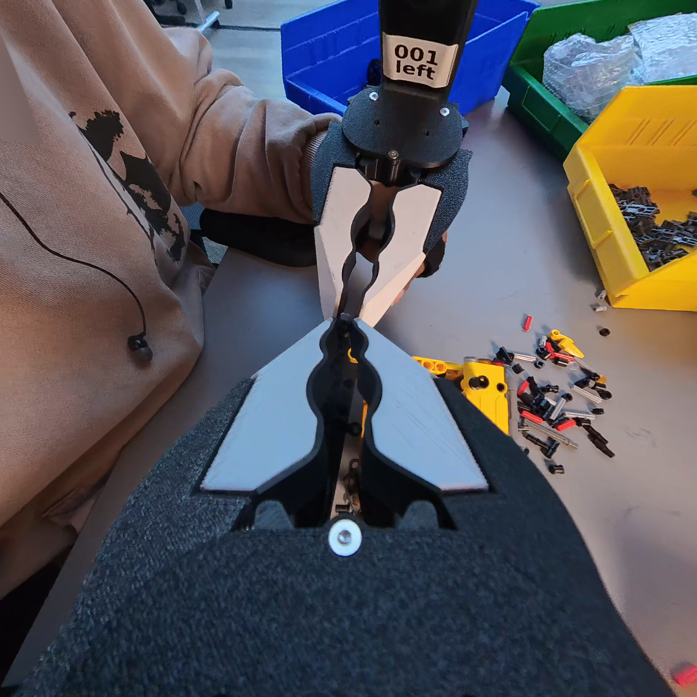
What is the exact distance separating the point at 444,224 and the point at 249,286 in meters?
0.230

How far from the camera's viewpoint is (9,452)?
0.169 m

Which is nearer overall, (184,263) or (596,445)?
(596,445)

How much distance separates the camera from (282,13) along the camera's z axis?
2462 mm

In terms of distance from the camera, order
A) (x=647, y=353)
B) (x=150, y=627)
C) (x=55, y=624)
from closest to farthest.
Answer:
(x=150, y=627) → (x=55, y=624) → (x=647, y=353)

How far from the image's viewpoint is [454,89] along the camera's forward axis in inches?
15.55

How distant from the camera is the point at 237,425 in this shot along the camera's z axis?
0.078 metres

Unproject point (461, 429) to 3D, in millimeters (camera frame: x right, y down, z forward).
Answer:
(30, 21, 77)

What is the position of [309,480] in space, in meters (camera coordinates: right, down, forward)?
(-0.009, 0.032, 0.070)

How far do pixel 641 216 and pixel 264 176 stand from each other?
38.8 cm

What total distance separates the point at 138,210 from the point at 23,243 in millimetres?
95

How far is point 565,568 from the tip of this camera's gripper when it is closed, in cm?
12.0

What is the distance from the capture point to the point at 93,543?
22.0 cm

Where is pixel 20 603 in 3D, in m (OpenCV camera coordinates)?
(-0.240, 0.187, 0.214)

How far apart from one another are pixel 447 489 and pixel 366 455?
0.021 meters

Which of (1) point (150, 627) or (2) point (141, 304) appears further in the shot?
(2) point (141, 304)

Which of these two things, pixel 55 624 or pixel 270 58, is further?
pixel 270 58

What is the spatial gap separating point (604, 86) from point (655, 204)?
0.480 ft

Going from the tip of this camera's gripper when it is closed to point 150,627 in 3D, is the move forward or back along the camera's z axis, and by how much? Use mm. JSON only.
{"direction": "back", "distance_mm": 111}

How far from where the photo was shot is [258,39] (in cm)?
226.9

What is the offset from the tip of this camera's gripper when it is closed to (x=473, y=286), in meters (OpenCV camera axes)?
(0.136, -0.053, 0.164)

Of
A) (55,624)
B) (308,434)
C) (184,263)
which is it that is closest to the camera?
(308,434)

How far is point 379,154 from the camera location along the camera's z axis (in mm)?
171

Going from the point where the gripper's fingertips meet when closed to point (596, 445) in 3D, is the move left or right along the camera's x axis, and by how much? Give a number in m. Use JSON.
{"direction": "right", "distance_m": 0.202}

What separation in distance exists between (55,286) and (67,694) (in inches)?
9.30

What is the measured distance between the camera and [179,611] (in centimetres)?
4.3

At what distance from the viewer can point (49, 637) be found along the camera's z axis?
0.197 m
